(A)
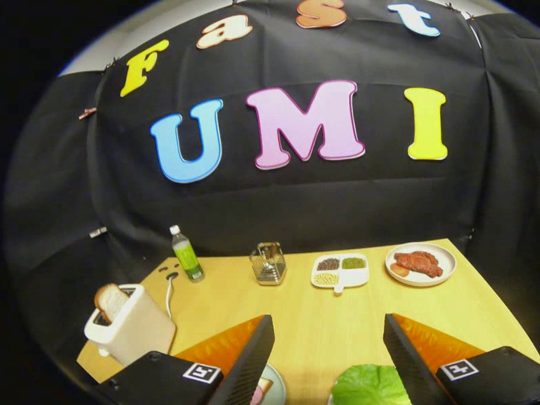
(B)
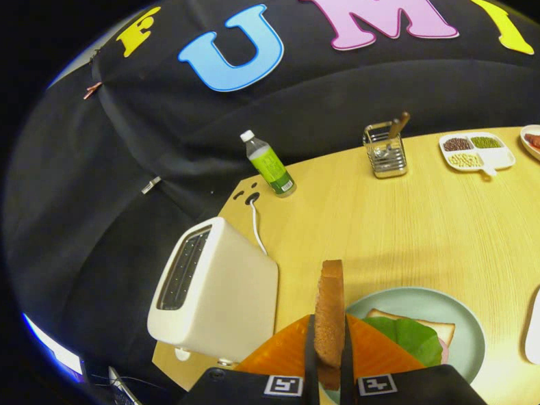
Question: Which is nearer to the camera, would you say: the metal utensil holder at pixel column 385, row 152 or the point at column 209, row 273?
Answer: point at column 209, row 273

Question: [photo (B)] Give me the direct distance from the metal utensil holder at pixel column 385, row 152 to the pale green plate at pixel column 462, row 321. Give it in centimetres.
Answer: 38.8

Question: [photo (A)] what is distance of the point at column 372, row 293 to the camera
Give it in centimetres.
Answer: 46.6

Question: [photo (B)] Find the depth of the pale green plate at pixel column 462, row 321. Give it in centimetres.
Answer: 14.3

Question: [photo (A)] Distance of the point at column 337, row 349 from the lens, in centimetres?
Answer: 32.3

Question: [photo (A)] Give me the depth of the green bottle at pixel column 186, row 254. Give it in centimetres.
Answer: 69.3

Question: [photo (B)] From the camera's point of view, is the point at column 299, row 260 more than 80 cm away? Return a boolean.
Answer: False

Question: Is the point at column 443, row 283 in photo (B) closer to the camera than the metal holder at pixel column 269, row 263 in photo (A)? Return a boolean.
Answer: True

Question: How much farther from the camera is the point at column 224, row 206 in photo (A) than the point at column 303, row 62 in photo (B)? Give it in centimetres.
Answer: 33.2

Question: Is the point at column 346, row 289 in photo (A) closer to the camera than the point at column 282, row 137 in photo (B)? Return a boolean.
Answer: True

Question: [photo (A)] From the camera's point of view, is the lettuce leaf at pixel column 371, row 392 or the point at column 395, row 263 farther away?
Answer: point at column 395, row 263

